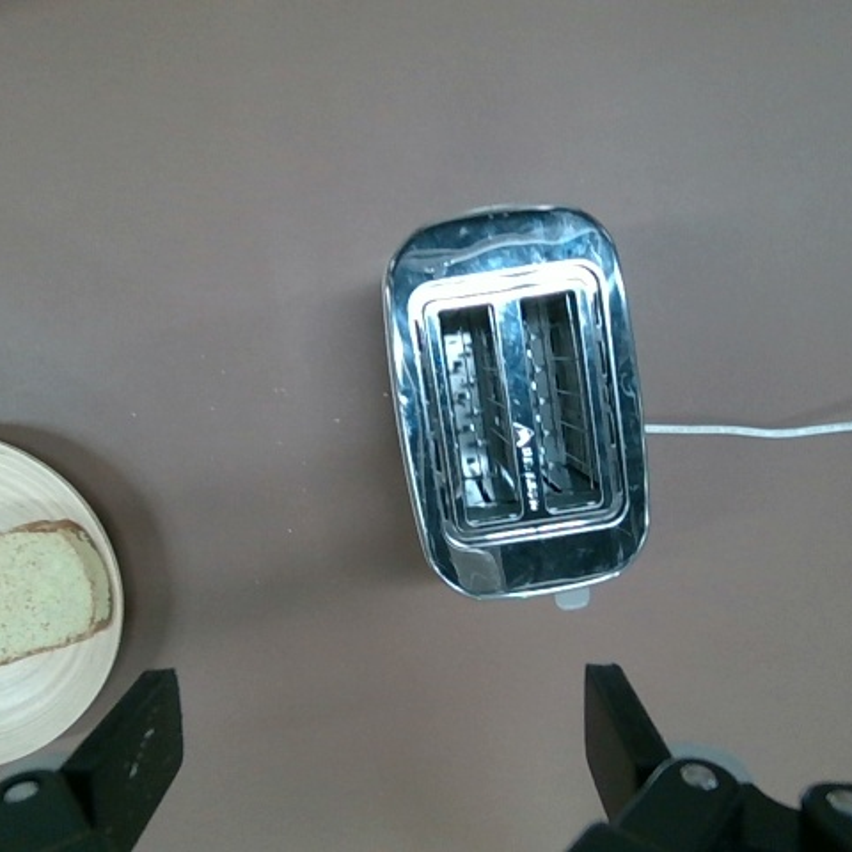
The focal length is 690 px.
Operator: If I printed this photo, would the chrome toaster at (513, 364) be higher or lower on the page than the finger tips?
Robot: Higher.
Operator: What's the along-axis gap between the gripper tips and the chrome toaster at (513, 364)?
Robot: ~11.0 in.
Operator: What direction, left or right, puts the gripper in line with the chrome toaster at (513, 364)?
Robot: Right.
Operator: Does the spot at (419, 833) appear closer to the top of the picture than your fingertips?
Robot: No.
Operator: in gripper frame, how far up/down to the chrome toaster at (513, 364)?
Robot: Up 2.7 in.
